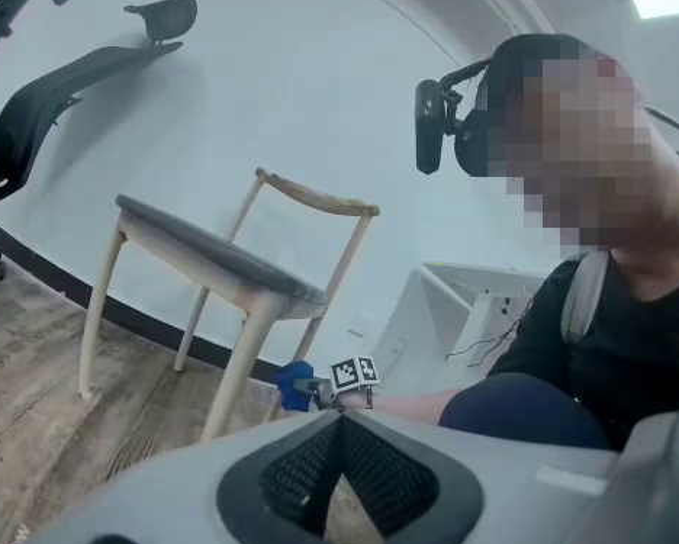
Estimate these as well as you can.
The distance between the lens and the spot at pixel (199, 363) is 652 mm.
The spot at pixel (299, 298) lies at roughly 260 mm from the camera.
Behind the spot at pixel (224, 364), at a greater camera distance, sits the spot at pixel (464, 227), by 440 mm.
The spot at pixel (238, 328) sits 733 mm from the camera.
